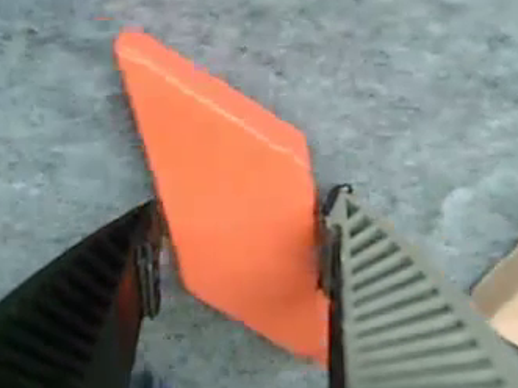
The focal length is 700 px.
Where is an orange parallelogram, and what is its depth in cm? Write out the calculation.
Location: (230, 168)
Edge pixels: (164, 215), (310, 171)
Span in the image = sqrt((310 - 164)^2 + (215 - 171)^2) = 152 px
Physical span ≈ 2.7 cm
Depth = focal length * physical span / span in the image = 700 * 2.7 / 152 = 12.4 cm
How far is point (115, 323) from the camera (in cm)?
10.3
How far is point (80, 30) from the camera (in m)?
0.114
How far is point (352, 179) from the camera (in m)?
0.125
